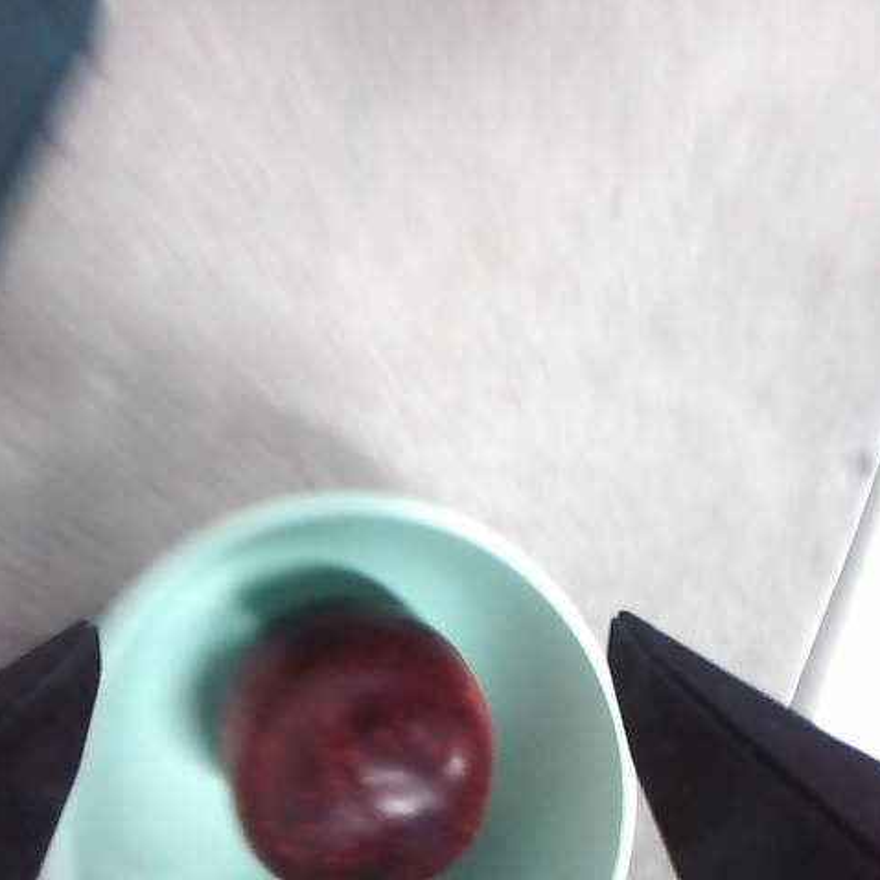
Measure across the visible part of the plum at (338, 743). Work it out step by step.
Actual size ≈ 6.1 cm
Edges: (223, 743), (492, 743)
Size in pixels = 492 − 223 = 269 px
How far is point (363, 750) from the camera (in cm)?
16.7
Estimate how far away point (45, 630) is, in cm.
21.4
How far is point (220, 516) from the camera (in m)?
0.223
